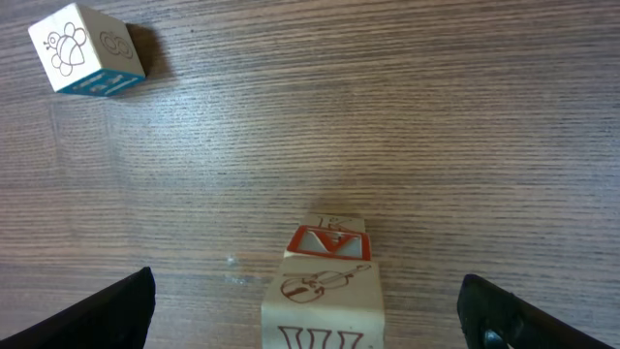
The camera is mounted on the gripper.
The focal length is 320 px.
how far do the fingers have to go forward to get to the whitish wooden cube at (x=80, y=38)
Tell me briefly.
Answer:
8 centimeters ahead.
Measure the sideways offset of the whitish wooden cube at (x=80, y=38) from the jaws. Tell me briefly.
Answer:
From here, 10 centimeters to the left.
Please report the up or down distance, in the wrist camera image, between the gripper's pointing line and the whitish wooden cube at (x=80, y=38). Tell me briefly.
Answer:
Nudge it 7 centimeters up.
